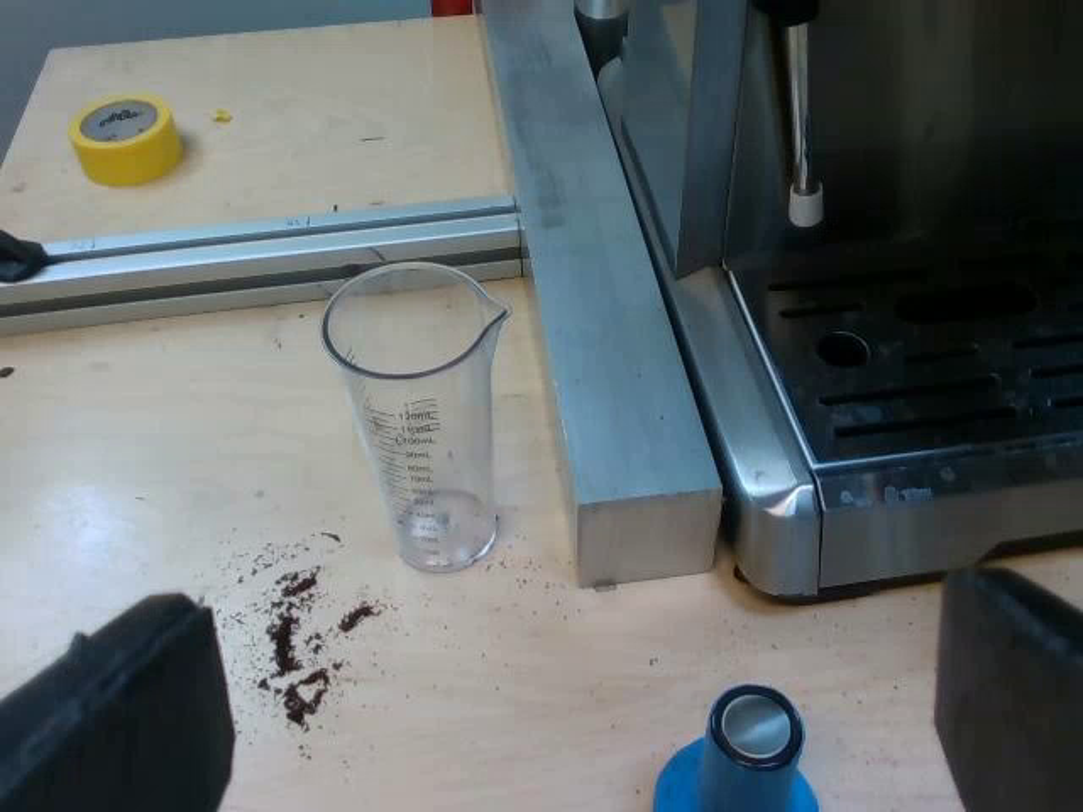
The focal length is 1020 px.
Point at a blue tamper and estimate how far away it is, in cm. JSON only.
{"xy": [745, 753], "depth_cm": 27.0}
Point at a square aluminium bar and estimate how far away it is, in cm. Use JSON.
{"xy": [610, 339], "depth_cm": 40.8}
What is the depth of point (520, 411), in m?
0.454
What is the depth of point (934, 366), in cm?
38.4
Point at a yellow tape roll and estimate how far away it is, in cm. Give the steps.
Location: (126, 139)
Edge pixels: (74, 154), (177, 128)
Apparent span = √((177 - 74)² + (154 - 128)²) = 106 px
Physical span ≈ 5.7 cm
Depth = focal length · physical span / apparent span = 1020 · 5.7 / 106 = 54.8 cm
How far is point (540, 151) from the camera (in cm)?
49.7
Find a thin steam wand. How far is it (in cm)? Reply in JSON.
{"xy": [796, 119], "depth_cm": 37.5}
